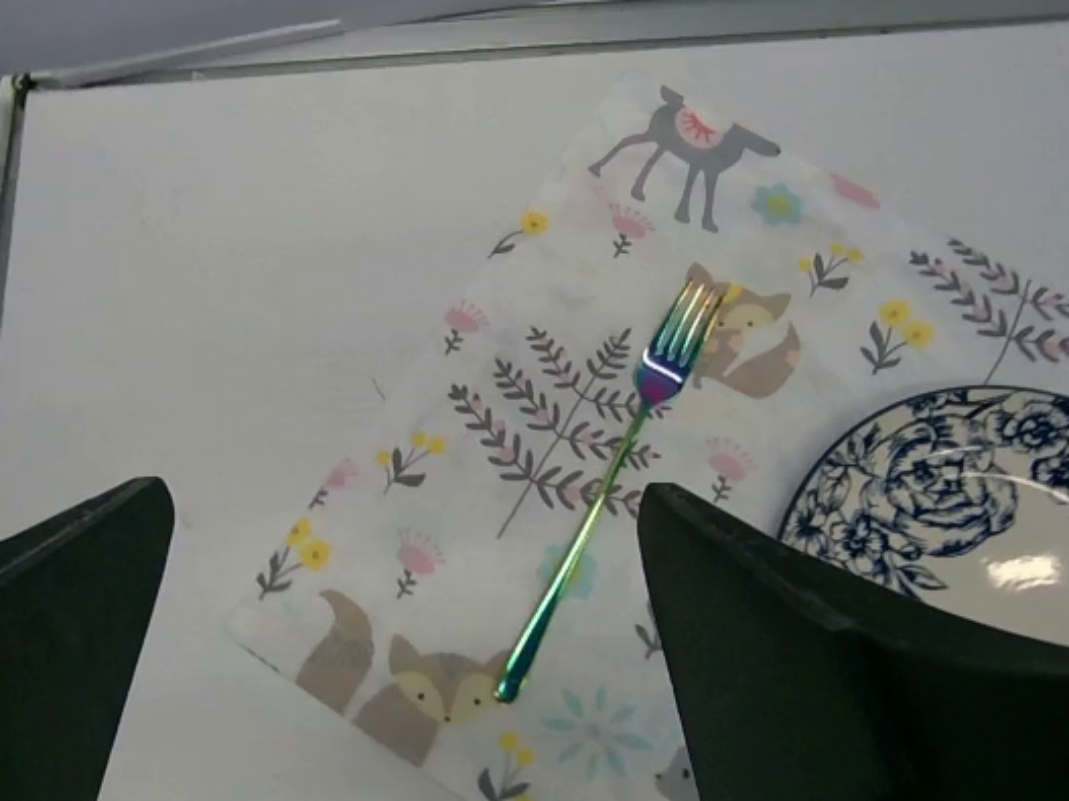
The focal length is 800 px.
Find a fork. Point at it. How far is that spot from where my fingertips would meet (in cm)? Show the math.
Where the fingertips would meet: pixel (405, 496), depth ~ 14.9 cm
Fork: pixel (670, 357), depth ~ 37.8 cm
Forward = object depth - fingertip depth = 37.8 - 14.9 = 22.9 cm
Right of the fingertips ~ 11.8 cm
Down from the fingertips ~ -4.0 cm
Distance = sqrt(forward**2 + right**2 + down**2) = sqrt(22.9**2 + 11.8**2 + (-4.0)**2) = 26.1 cm
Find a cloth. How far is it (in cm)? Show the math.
Location: (394, 597)
Edges: (446, 787), (879, 201)
Span in pixels = sqrt((879 - 446)**2 + (787 - 201)**2) = 729 px
True span ~ 34.9 cm
Depth = focal length * true span / span in pixels = 800 * 34.9 / 729 = 38.3 cm
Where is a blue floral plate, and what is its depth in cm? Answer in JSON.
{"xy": [950, 499], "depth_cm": 34.6}
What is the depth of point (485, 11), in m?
0.46
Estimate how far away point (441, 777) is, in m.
0.33
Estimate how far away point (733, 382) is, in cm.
37.2
